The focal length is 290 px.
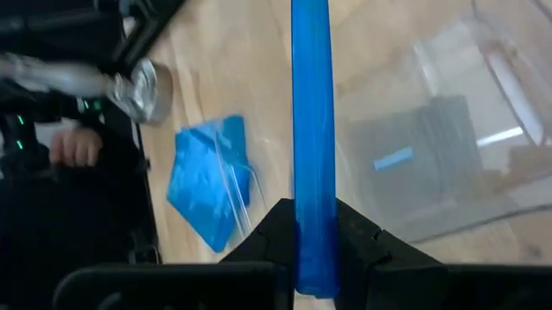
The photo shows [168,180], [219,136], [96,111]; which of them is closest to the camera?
[219,136]

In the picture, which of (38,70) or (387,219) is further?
(38,70)

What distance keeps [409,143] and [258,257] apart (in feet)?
0.788

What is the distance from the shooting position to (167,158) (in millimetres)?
568

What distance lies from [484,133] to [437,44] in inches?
3.44

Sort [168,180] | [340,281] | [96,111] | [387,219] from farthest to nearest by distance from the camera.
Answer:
[96,111], [168,180], [387,219], [340,281]

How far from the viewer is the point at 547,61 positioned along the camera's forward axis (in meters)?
0.201

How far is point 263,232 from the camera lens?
0.240ft

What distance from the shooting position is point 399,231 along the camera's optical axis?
0.265m

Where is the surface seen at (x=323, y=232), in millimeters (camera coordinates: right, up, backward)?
(13, -21, -78)

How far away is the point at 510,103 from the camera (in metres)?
0.213

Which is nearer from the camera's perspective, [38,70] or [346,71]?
[346,71]

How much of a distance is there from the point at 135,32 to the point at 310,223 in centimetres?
69.7

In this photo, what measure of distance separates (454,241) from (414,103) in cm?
12.5

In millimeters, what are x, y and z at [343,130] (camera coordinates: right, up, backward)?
(73, 26, -308)

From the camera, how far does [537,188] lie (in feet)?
0.661

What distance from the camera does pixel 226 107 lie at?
44.5 cm

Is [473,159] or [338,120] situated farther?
[338,120]

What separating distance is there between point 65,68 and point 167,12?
0.206m

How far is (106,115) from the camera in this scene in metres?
0.793

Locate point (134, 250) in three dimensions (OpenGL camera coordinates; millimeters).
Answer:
(-275, -186, -555)

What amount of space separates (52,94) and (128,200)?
1.195 ft

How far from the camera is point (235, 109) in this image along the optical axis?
0.430 meters
